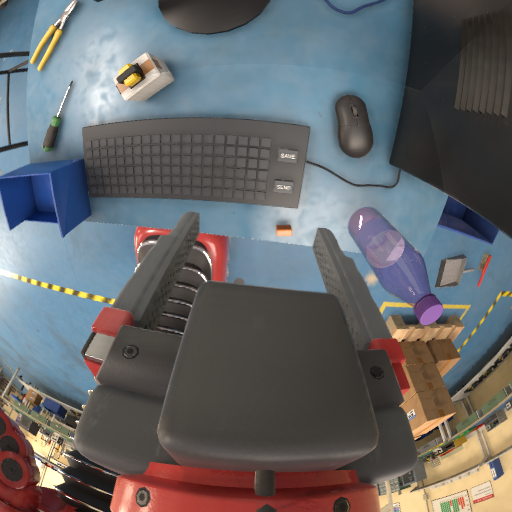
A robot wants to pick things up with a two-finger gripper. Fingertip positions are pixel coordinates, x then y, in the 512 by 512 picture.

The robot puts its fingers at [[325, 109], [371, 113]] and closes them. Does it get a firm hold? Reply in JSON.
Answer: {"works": true}

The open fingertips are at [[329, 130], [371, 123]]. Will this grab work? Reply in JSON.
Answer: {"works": true}

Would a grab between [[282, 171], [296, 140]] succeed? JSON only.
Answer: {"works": true}

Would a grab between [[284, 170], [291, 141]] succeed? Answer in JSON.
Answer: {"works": true}

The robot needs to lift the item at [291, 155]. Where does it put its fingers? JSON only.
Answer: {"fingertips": [[280, 173], [294, 137]]}

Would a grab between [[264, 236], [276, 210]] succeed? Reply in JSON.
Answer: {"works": false, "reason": "misses"}

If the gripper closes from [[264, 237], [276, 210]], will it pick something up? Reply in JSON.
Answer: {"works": false, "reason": "misses"}

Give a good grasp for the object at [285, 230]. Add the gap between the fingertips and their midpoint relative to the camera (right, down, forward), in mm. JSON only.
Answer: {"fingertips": [[282, 240], [287, 215]], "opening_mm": 54, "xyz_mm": [55, -54, 465]}

